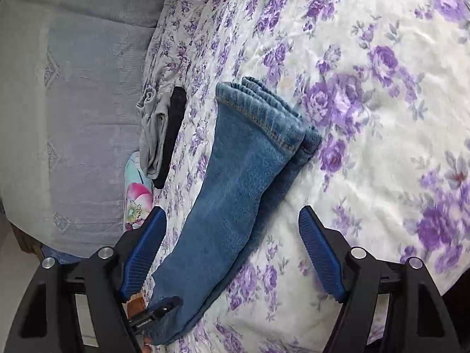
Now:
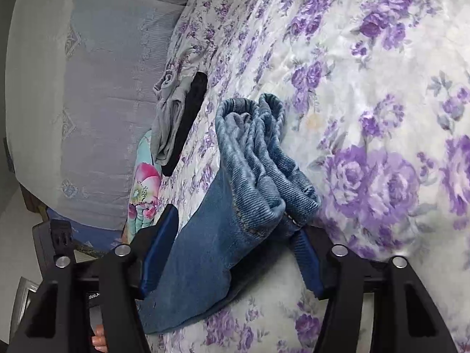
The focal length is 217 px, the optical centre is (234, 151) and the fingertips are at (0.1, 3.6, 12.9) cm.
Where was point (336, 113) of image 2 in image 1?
[299, 70]
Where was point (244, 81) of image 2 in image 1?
[223, 79]
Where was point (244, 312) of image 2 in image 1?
[264, 254]
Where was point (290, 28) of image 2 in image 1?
[257, 27]
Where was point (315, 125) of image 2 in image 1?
[288, 83]
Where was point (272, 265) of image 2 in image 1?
[284, 196]
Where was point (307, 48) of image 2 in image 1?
[272, 37]
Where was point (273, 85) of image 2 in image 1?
[249, 71]
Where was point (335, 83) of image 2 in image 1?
[296, 52]
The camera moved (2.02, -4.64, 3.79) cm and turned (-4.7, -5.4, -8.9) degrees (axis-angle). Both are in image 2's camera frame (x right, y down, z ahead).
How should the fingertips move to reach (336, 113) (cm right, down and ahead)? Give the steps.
Match in image 1: (299, 70)
Lens distortion: too large to triangulate
Depth ≈ 11.0 cm
Right of the camera ≈ 5.6 cm
Down from the camera ≈ -2.1 cm
From the fingertips = (right, down, depth) - fingertips = (5.6, -2.1, 11.0) - (0.1, 3.6, 12.9) = (5.5, -5.7, -1.9) cm
Between the fingers? no
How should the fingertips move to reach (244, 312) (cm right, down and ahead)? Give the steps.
Match in image 1: (264, 254)
Lens distortion: too large to triangulate
Depth ≈ 12.4 cm
Right of the camera ≈ 0.7 cm
Down from the camera ≈ 11.5 cm
From the fingertips = (right, down, depth) - fingertips = (0.7, 11.5, 12.4) - (0.1, 3.6, 12.9) = (0.6, 7.9, -0.5) cm
Between the fingers? no
